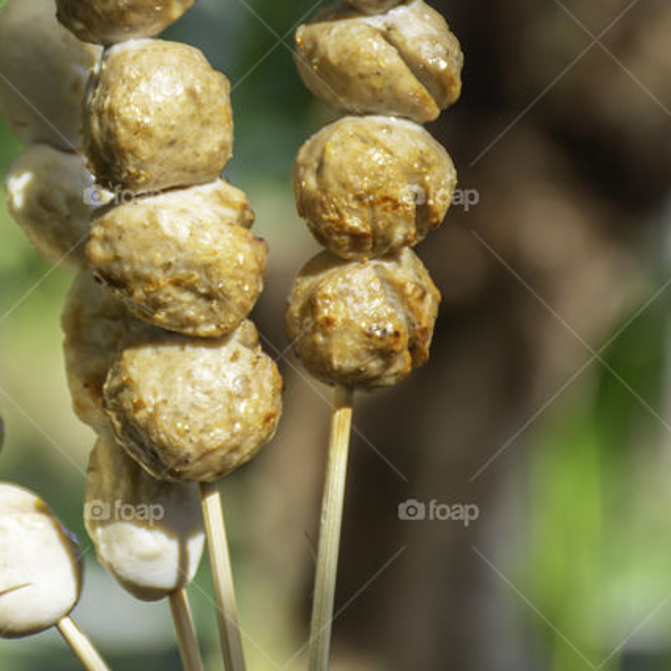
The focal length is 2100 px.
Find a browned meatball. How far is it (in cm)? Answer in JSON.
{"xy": [181, 257], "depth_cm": 35.5}
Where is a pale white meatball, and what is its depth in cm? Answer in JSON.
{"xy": [140, 523], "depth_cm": 37.6}
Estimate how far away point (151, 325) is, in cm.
36.6
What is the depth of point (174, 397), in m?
0.358
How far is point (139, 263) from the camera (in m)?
0.356
